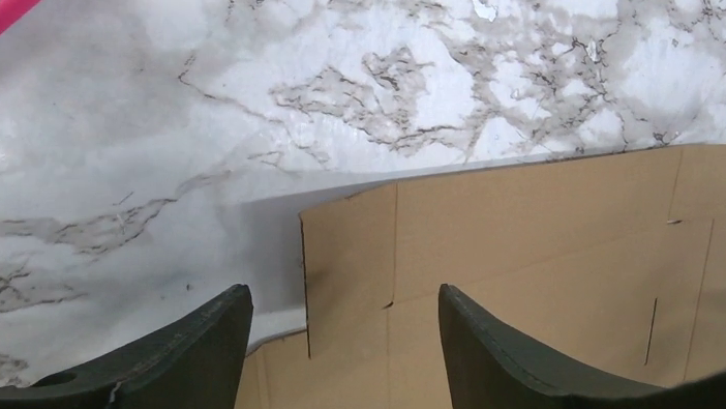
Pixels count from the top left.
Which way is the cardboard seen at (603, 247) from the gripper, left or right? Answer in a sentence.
Aligning the TCP with the cardboard seen at (603, 247) requires a shift to the right.
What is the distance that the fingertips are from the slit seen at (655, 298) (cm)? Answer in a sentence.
Measured at the fingertips, my distance to the slit seen at (655, 298) is 31.5 cm.
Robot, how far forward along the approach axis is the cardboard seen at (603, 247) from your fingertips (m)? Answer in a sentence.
The remaining forward travel before the fingers are even with the cardboard seen at (603, 247) is 0.104 m.
